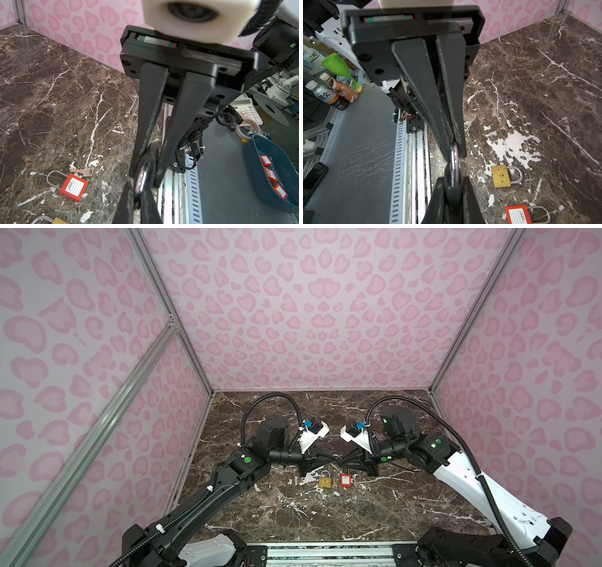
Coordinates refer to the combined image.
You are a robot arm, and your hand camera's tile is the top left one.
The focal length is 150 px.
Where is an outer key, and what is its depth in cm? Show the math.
Location: (83, 172)
Edge pixels: (70, 171), (92, 171)
Size in pixels = 92 - 70 = 22 px
Actual size ≈ 5.0 cm
Distance from the camera = focal length × actual size / size in pixels = 150 × 5.0 / 22 = 34.1 cm
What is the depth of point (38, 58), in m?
0.553
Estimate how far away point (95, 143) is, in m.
0.425
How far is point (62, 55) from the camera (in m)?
0.609
